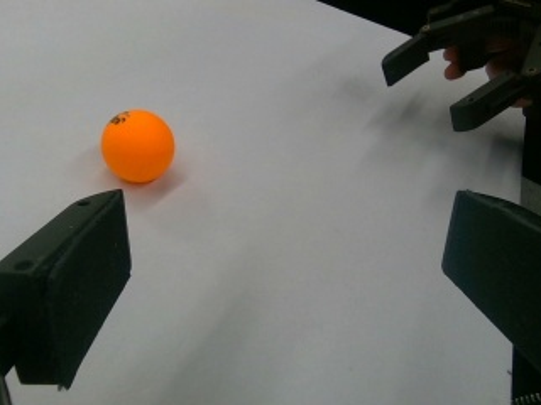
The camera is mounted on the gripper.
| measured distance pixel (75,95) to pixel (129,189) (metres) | 0.10 |
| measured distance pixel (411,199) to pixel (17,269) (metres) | 0.24 |
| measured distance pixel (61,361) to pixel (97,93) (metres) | 0.24 |
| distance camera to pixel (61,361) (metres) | 0.07 |
